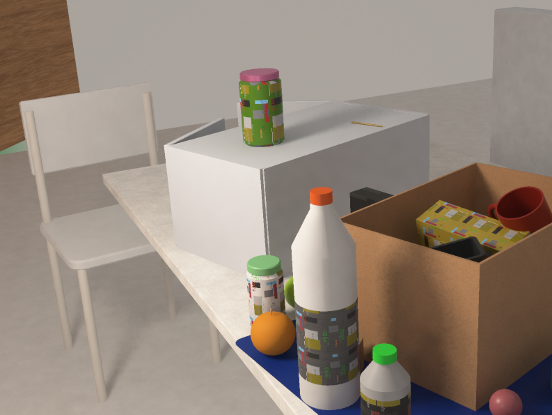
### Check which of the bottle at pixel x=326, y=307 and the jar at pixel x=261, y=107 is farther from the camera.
The jar

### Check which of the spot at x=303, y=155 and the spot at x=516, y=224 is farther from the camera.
The spot at x=303, y=155

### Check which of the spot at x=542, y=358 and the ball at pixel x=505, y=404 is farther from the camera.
The spot at x=542, y=358

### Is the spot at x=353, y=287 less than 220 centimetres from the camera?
Yes

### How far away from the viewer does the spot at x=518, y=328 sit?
110.2 centimetres

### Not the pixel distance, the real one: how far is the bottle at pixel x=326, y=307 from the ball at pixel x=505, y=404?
26.7 centimetres

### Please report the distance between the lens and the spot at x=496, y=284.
103.3 centimetres

